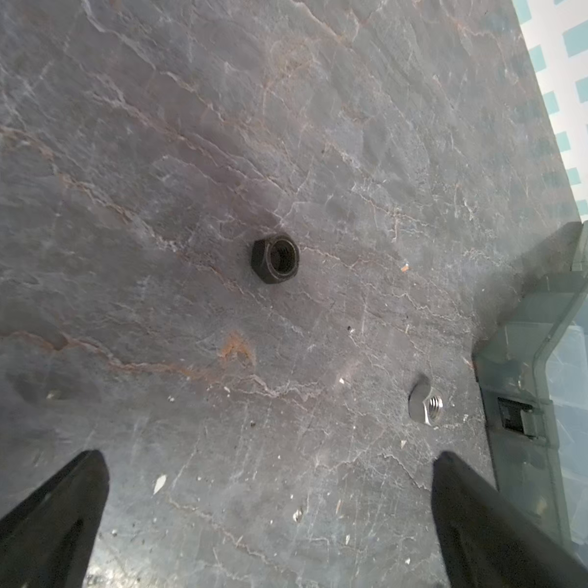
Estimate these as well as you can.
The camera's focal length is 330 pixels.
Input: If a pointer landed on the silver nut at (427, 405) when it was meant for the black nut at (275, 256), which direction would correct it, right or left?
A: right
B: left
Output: B
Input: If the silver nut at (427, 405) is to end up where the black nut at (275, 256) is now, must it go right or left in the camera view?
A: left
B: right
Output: A
